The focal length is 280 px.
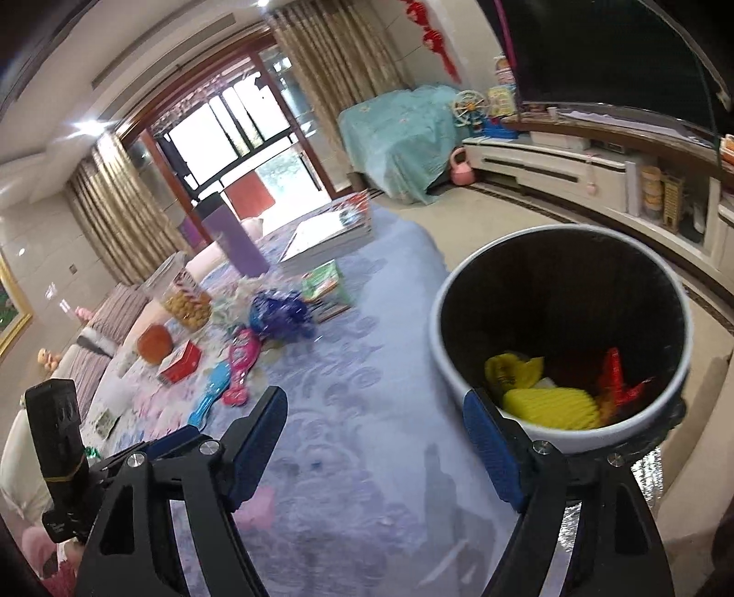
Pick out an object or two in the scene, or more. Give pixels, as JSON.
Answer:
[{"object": "white trash bin", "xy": [563, 426]}]

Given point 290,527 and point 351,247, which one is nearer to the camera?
point 290,527

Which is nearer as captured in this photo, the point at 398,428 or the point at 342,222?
the point at 398,428

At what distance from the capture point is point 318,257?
0.426m

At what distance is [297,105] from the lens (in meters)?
2.012

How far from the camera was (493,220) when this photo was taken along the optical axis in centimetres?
122.5

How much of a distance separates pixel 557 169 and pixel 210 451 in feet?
4.452

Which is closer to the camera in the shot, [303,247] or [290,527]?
[290,527]

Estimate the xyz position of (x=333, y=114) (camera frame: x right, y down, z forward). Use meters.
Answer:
(-0.343, -1.703, 1.953)

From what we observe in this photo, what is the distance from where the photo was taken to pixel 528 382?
0.864ft

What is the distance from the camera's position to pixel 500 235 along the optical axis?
3.664 feet

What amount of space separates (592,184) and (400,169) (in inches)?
43.84

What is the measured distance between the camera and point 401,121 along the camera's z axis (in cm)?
156.3

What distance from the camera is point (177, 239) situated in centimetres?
206.4

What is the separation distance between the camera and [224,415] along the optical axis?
10.34 inches

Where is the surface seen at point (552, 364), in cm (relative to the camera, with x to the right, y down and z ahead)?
(19.7, 5.5, 26.3)

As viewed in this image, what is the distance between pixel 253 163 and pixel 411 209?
2.640 metres

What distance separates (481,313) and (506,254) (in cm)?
6.1
